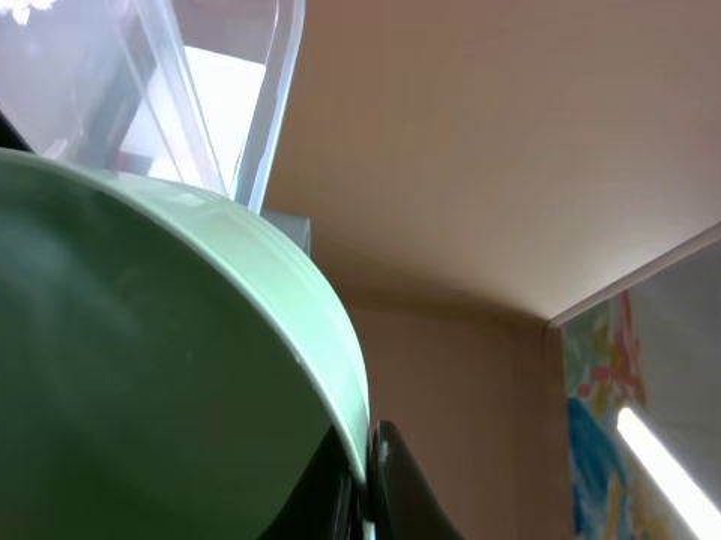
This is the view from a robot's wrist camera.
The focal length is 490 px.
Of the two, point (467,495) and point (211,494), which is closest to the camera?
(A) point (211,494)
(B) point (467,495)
(A) point (211,494)
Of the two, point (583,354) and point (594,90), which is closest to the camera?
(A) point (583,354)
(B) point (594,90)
(B) point (594,90)
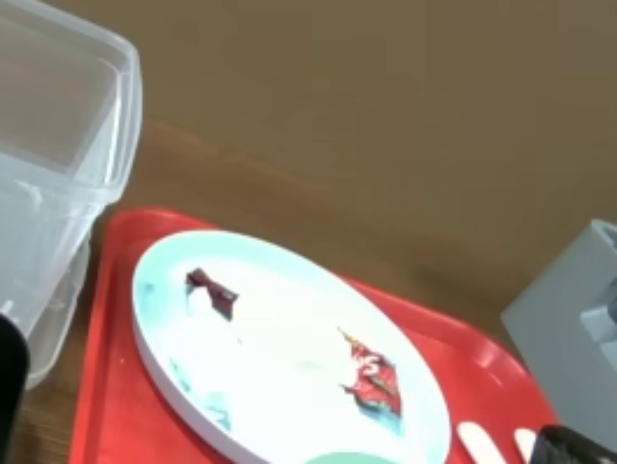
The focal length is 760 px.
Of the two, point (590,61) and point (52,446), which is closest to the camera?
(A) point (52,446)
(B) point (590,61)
(A) point (52,446)
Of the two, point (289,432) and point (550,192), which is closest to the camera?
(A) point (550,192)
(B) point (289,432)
(B) point (289,432)
